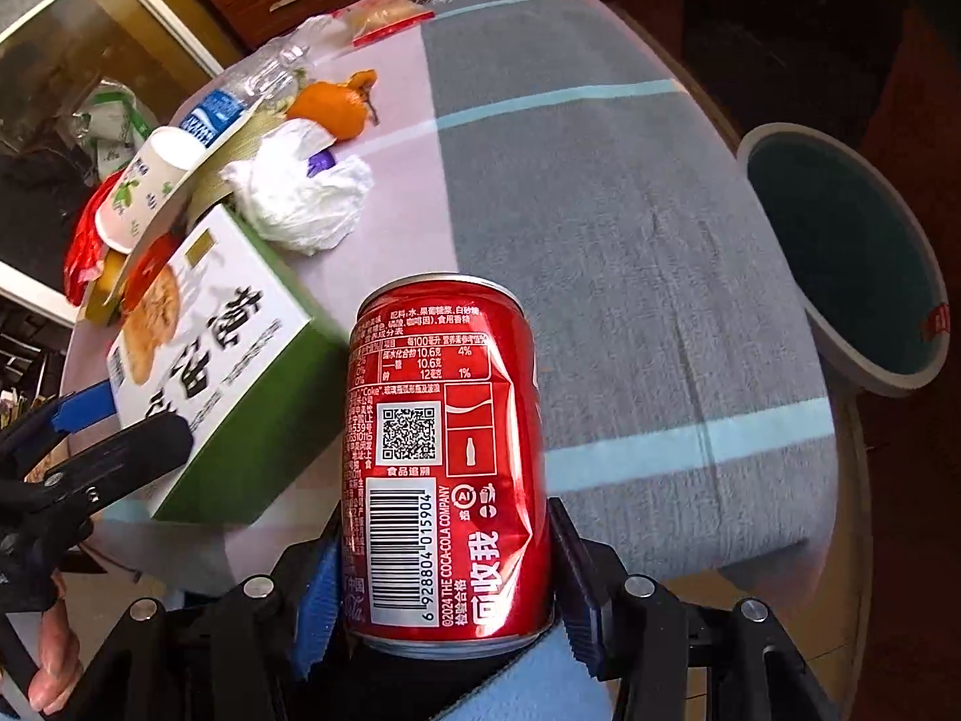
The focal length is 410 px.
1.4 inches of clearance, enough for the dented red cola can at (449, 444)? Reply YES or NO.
NO
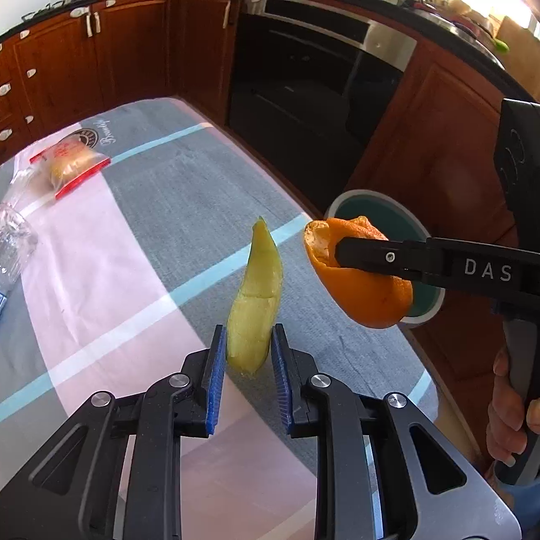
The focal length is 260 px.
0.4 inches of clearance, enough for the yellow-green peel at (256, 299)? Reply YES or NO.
NO
